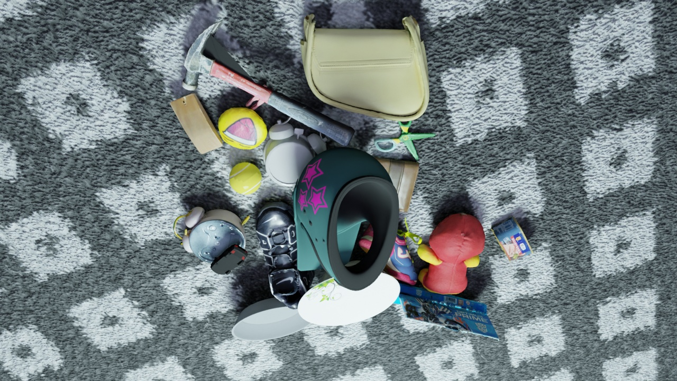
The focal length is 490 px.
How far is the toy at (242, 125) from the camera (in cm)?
93.4
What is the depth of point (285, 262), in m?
0.99
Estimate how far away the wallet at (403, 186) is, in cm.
103.3
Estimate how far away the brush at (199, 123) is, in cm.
92.6
